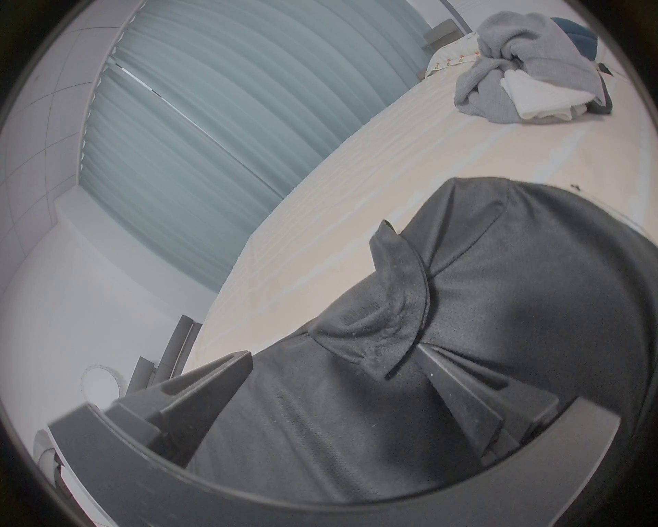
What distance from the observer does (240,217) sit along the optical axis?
1.43 metres

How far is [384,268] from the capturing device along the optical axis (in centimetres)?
11.7

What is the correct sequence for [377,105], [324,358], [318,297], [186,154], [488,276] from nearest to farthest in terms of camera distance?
[488,276]
[324,358]
[318,297]
[377,105]
[186,154]

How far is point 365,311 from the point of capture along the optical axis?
0.354ft

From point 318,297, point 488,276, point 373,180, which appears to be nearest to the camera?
point 488,276

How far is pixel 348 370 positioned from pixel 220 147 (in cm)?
154.2

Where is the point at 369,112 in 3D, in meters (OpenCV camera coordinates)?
(0.274, -0.996, 0.940)

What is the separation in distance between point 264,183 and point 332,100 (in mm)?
762

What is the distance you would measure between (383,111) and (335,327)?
1.00 metres

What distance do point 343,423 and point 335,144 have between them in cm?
134.8

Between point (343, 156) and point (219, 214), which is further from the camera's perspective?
point (219, 214)

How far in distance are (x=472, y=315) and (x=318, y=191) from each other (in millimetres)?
474

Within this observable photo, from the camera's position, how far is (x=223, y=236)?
1.56 meters

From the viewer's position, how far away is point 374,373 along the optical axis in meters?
0.09

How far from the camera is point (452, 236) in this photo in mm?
100

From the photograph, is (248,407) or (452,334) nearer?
(452,334)

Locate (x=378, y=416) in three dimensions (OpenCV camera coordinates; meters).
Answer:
(0.026, 0.080, 0.073)

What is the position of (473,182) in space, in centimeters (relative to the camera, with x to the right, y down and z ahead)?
(10.8, -6.0, 10.2)

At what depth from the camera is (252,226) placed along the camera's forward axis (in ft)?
4.87

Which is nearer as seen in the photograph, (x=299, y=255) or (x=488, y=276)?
(x=488, y=276)

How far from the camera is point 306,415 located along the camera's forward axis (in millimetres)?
100

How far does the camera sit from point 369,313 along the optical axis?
0.340 feet

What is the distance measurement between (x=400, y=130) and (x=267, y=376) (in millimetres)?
488
